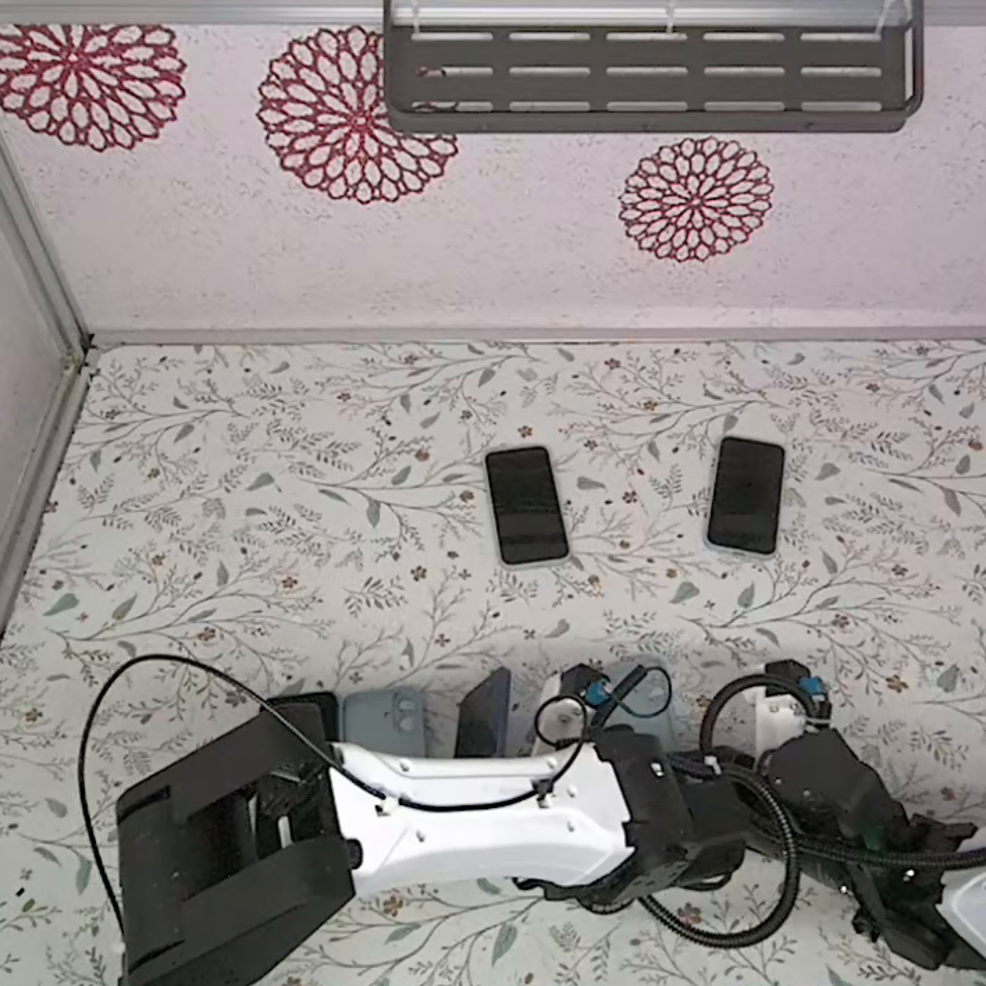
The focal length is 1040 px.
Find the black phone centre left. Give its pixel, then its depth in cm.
(527, 515), 106.9 cm
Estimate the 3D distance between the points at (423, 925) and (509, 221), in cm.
72.2
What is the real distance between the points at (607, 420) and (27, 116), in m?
0.678
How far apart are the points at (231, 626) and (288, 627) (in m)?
0.057
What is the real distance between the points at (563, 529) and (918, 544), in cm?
36.4
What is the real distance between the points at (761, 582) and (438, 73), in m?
0.595
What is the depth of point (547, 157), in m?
1.100
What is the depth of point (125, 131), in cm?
105.7
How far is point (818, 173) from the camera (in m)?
1.124
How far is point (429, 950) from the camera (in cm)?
81.4
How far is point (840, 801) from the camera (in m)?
0.666
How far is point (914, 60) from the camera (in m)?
0.927
